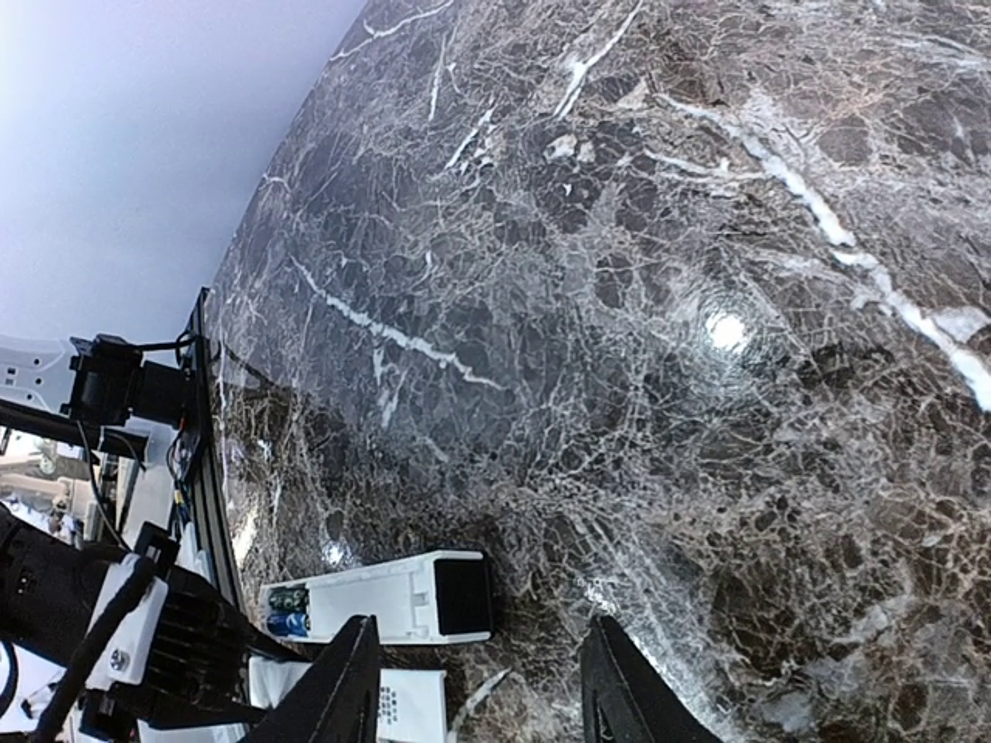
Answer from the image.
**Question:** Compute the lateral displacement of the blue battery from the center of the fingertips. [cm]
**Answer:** 9.3 centimetres to the left

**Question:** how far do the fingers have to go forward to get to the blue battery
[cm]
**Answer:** 8.4 centimetres

